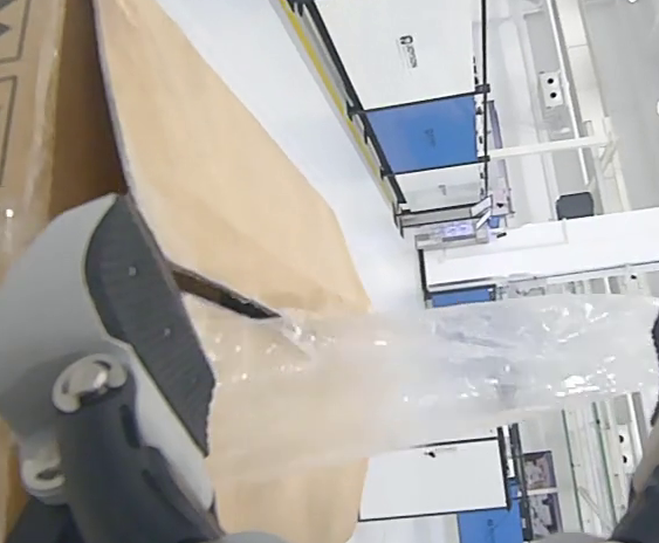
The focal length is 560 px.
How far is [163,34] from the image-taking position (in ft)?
0.72

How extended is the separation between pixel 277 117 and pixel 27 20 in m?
2.68

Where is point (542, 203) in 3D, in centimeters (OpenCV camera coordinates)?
(274.2, -87.1, 687.1)

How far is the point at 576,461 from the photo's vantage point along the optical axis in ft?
22.69

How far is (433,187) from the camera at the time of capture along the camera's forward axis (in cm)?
562.9

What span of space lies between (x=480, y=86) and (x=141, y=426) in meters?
4.12

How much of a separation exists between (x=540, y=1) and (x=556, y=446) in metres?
5.63

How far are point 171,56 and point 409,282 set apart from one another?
6.16m

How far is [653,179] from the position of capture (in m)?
6.26

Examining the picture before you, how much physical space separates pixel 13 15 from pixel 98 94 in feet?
0.10

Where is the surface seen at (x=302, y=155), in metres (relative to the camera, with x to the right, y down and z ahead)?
(-0.142, -0.640, 3.066)

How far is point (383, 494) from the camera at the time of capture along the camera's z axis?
3190mm

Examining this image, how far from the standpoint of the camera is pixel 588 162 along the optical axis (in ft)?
22.35

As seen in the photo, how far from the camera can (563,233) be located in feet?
19.81

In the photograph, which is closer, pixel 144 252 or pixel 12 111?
pixel 144 252

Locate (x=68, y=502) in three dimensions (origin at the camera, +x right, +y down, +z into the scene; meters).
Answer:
(-0.038, 0.033, 0.089)

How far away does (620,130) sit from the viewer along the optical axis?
643.4 centimetres

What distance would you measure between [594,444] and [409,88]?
17.628ft

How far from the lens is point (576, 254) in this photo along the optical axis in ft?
19.52
